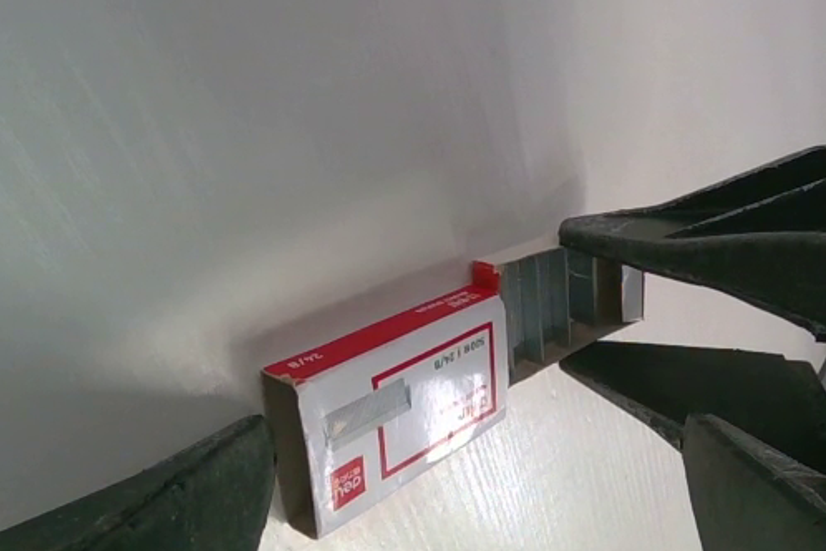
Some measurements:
For the red-and-white box located at (387, 395), the width is 3.8 centimetres.
